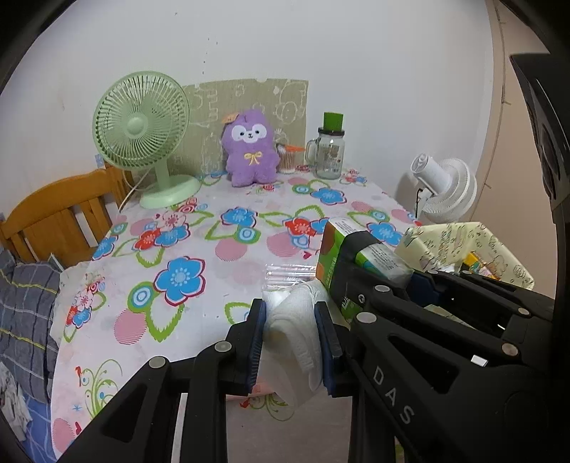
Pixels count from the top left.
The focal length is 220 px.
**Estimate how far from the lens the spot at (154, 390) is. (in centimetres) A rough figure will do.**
Its depth is about 5 centimetres.

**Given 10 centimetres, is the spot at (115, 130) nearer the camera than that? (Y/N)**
N

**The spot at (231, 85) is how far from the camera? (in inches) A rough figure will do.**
18 inches or so.

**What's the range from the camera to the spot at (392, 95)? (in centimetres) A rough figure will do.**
57 centimetres or so.

